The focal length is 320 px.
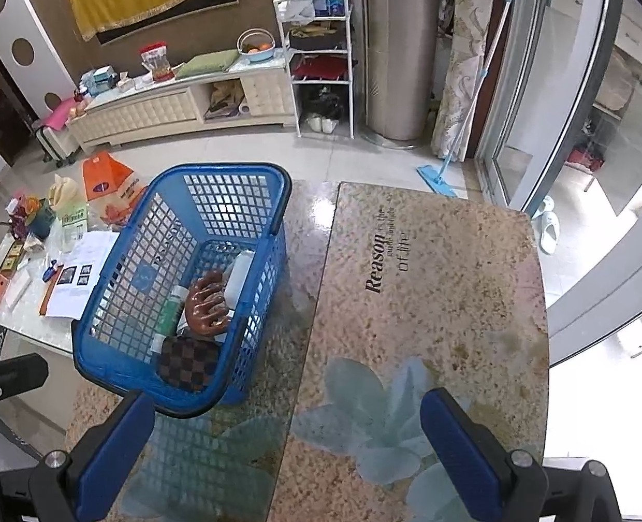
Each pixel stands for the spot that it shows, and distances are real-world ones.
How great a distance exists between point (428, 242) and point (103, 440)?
16.48 inches

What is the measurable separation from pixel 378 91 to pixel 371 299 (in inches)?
55.51

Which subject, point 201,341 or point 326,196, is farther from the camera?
point 326,196

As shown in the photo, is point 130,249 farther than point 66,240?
No

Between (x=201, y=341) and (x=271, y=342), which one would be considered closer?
(x=201, y=341)

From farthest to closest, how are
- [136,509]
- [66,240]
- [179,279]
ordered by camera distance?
[66,240] → [179,279] → [136,509]

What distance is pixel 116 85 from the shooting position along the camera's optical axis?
1646 mm

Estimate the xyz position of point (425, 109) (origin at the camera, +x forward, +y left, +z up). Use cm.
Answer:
(148.9, -56.5, 81.2)

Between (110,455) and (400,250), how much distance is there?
39.5 centimetres

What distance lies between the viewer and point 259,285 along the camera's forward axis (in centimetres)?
29.1

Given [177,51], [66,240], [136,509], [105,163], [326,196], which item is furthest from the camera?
[177,51]

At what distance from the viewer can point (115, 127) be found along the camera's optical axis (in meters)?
1.710

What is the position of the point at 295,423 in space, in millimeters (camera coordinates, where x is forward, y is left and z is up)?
(309, 25, -173)

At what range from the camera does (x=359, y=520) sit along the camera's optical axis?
24.7 centimetres

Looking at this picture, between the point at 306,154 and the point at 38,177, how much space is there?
2403 mm

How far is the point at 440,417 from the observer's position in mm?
91

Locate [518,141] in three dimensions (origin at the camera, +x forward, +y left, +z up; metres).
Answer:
(1.362, -1.046, 0.657)

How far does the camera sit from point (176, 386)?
1.046 ft

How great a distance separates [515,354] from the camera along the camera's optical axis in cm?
33.0

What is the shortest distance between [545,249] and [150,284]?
156.6 cm

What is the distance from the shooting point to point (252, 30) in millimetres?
1398

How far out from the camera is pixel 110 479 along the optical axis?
0.059 m

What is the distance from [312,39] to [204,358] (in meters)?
1.456
